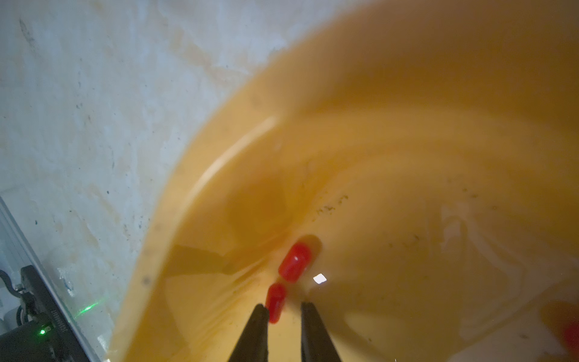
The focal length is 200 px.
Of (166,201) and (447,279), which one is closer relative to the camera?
(447,279)

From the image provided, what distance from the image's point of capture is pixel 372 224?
7.8 cm

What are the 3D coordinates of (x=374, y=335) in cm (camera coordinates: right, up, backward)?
(3.8, -5.7, -8.6)

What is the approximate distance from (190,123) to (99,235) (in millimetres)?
159

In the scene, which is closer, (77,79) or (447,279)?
(447,279)

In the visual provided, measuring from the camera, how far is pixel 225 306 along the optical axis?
0.406 ft

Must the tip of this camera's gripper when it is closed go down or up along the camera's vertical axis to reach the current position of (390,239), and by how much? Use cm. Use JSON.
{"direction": "up", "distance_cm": 3.4}

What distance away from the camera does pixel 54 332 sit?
257mm

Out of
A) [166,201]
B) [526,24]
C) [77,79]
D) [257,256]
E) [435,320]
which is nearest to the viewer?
[526,24]

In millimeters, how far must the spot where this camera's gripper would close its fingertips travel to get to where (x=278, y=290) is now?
8

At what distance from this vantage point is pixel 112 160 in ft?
0.512

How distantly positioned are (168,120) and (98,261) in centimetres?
17.4

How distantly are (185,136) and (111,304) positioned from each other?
0.198 m

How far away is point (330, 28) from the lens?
0.074m

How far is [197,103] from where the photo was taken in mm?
108

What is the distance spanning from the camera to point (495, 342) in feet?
0.221

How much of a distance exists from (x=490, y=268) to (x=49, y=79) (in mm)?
318

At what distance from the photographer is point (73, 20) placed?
14.7cm

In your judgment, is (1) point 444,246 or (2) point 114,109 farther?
(2) point 114,109

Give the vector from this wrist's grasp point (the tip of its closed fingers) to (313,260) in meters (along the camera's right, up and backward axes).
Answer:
(0.012, 0.021, 0.003)

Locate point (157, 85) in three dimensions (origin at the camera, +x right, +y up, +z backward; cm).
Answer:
(-7.6, 5.8, -12.0)

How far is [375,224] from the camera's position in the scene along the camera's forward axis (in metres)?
0.078

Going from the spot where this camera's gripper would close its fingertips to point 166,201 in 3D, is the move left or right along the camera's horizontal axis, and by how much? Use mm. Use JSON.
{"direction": "left", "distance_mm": 80}

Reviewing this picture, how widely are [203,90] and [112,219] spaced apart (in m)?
0.143

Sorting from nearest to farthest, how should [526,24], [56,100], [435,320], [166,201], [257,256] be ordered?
[526,24], [435,320], [257,256], [166,201], [56,100]

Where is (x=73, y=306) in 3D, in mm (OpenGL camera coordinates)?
(-267, -135, -253)

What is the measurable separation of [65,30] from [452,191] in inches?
10.35
